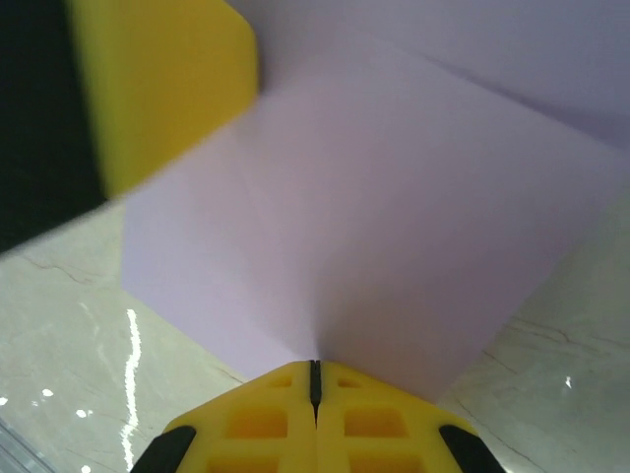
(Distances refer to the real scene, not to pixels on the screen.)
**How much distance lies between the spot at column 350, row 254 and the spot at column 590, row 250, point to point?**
4 cm

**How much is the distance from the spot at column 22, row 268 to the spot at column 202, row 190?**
11 cm

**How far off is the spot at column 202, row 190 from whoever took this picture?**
10 cm

